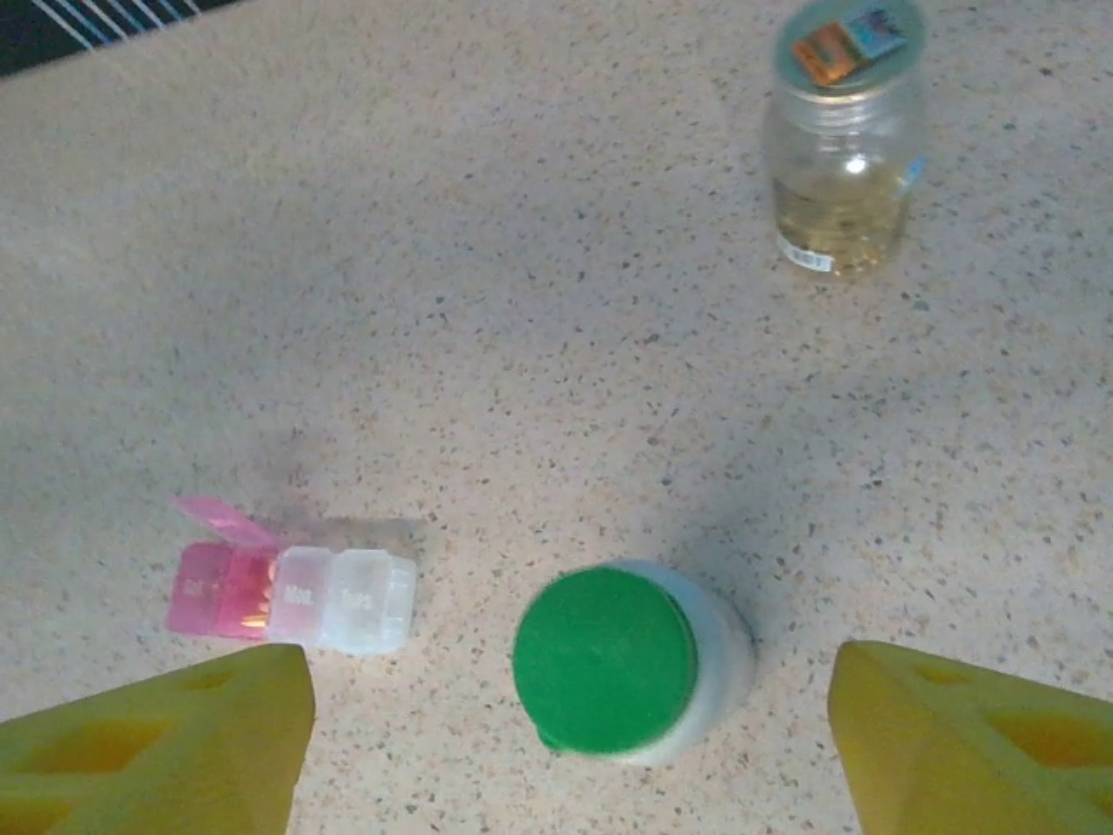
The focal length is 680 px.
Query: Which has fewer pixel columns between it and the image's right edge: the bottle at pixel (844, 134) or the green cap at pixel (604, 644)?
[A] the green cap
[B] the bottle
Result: [B] the bottle
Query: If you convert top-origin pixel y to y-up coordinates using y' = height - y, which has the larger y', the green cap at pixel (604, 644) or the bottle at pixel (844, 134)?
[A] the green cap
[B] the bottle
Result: [B] the bottle
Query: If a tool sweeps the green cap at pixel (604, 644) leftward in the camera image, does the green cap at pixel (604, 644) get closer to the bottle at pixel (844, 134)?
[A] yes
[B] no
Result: [B] no
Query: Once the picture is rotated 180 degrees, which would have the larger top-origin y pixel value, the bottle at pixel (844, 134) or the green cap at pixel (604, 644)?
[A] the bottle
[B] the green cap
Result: [A] the bottle
